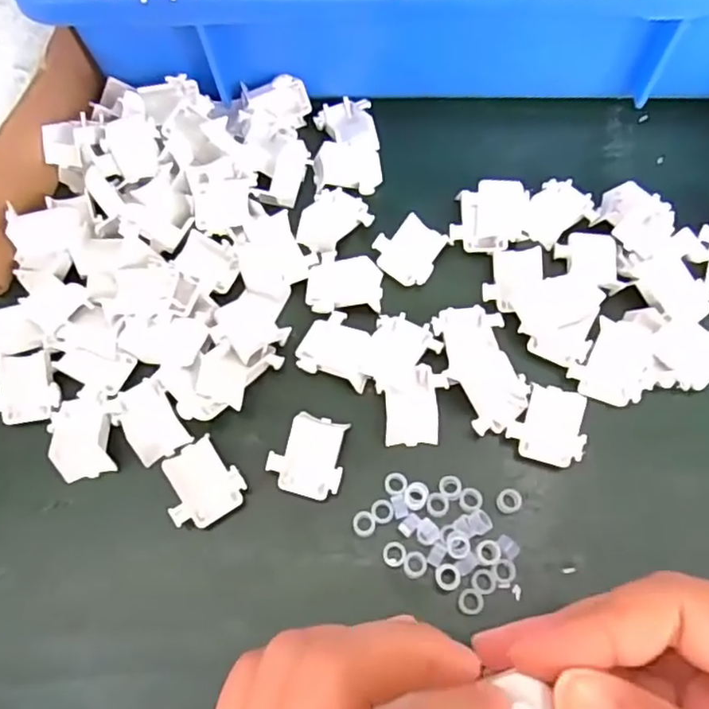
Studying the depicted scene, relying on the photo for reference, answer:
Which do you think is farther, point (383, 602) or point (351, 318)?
point (351, 318)

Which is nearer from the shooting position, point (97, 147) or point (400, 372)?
point (400, 372)

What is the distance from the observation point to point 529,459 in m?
0.253

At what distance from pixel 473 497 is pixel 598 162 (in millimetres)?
182

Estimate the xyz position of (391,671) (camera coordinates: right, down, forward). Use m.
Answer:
(0.009, 0.078, 0.158)

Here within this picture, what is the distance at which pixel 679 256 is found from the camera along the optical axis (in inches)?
10.76

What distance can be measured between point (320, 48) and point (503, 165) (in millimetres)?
110

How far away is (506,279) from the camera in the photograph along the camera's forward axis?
0.281 metres

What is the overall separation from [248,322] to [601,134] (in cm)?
20.5

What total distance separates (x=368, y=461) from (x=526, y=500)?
6.3cm

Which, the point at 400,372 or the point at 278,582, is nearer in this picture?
the point at 278,582

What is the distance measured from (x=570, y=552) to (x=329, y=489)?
9.5 cm

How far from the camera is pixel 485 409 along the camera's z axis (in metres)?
0.258

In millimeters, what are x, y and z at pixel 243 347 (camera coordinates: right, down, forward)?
(-48, -3, 273)

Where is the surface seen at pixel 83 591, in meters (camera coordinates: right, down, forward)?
(-0.103, 0.090, 0.242)

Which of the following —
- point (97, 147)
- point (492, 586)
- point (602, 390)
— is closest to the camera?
point (492, 586)

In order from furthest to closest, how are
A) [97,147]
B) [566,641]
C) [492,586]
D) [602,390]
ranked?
[97,147], [602,390], [492,586], [566,641]

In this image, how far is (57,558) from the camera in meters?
0.247

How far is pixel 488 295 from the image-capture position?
27.9 cm

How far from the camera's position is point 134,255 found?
0.900 ft

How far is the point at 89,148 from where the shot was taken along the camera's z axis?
11.65 inches

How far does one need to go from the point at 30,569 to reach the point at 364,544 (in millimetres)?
129

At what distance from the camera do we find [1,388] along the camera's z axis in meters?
0.265
